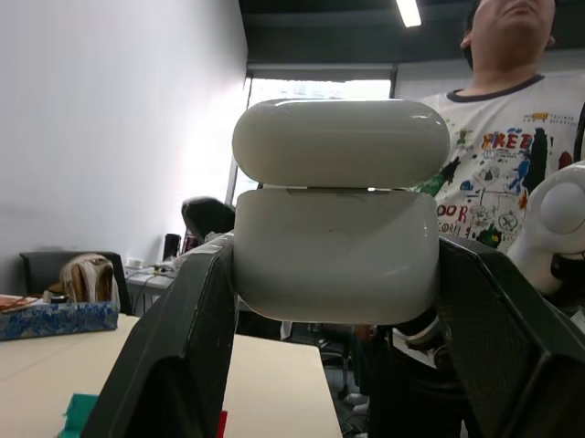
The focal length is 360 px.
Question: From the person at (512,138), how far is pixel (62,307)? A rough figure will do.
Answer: 93 cm

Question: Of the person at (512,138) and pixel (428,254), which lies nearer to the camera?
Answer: The nearer one is pixel (428,254).

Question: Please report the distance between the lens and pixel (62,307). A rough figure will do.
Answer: It's roughly 70 cm from the lens.

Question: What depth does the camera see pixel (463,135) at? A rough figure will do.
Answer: Depth: 73 cm.

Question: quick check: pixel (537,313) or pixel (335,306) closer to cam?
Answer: That's pixel (537,313).

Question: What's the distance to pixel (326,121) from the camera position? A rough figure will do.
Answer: Depth: 8 cm.

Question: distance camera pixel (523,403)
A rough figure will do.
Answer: Its depth is about 6 cm.

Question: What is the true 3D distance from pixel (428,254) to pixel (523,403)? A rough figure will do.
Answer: They're about 3 cm apart.

